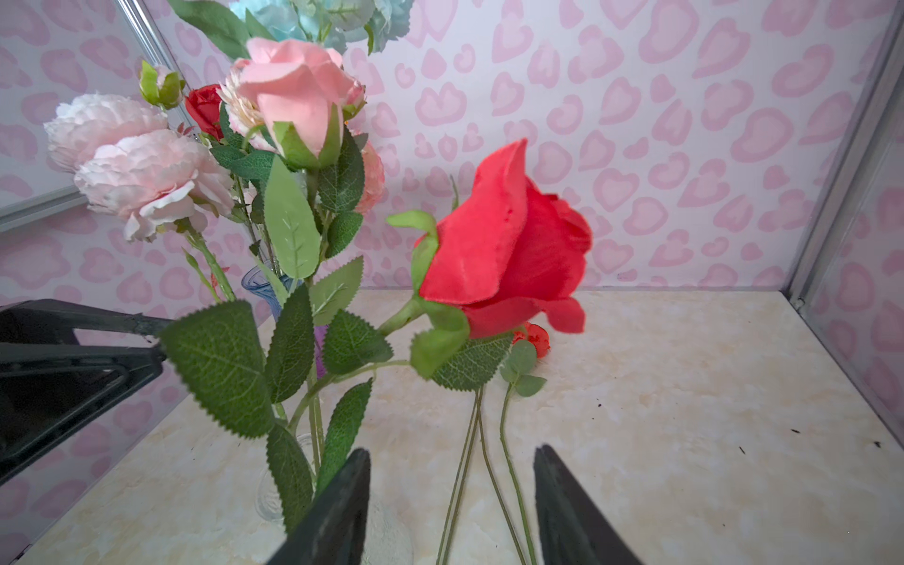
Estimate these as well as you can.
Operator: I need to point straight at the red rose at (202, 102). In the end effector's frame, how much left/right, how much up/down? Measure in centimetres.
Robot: 25.4 cm left, 9.8 cm up
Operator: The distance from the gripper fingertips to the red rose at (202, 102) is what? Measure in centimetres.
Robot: 41.7 cm
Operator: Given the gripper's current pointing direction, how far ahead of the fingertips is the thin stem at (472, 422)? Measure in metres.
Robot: 0.277 m
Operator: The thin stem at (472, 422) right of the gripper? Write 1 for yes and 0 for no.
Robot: 1
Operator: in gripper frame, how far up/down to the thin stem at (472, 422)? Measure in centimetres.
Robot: 30.3 cm down
